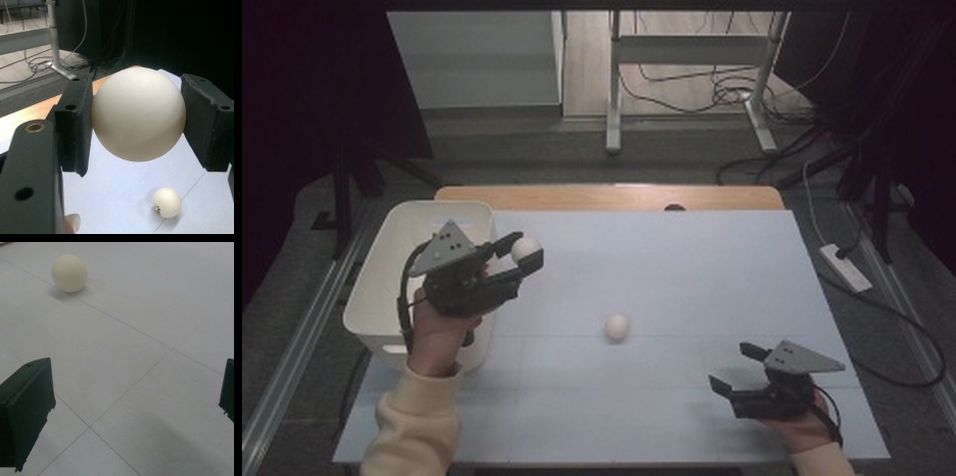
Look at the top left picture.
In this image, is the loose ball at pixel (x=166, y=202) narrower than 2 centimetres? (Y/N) N
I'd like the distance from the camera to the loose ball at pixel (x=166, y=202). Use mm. 297 millimetres
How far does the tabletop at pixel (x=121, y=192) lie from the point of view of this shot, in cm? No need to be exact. 34 centimetres
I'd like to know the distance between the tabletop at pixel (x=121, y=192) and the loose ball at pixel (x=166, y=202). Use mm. 78 millimetres
